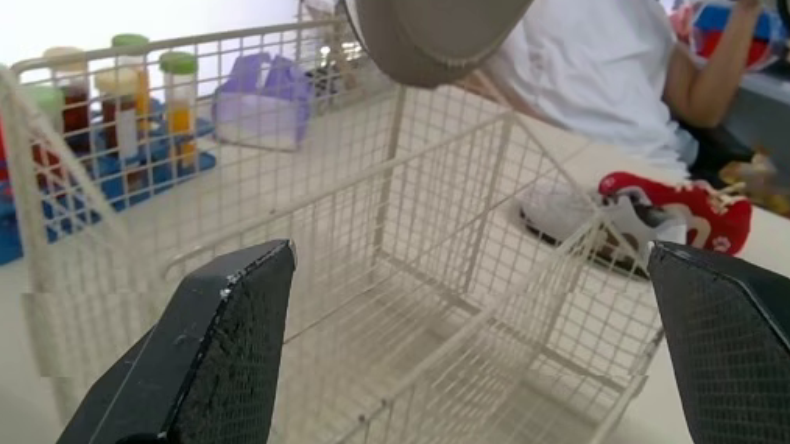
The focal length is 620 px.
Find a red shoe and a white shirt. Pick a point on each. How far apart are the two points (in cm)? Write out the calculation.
Red shoe: at (717, 218), depth ≈ 62.6 cm
White shirt: at (586, 56), depth ≈ 108.2 cm
Offset across the image ≈ 28.3 cm
Depth offset = 108.2 − 62.6 = 45.6 cm
Straight-line distance = √(offset across the image² + depth offset²) = √(28.3² + 45.6²) = 53.7 cm
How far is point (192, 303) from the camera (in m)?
0.072
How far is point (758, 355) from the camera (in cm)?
7.0
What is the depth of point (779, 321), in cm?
6.9
